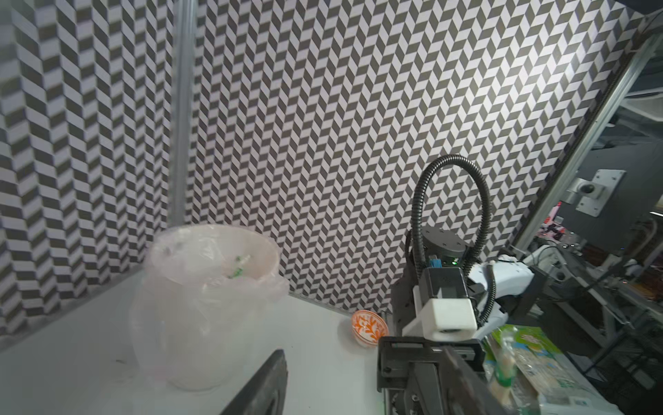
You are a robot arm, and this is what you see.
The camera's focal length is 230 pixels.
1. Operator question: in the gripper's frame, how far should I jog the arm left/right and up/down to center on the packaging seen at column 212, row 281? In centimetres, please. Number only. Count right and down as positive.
[-19.4, 12.7]
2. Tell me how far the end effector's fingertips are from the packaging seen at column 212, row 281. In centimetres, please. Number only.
30.0
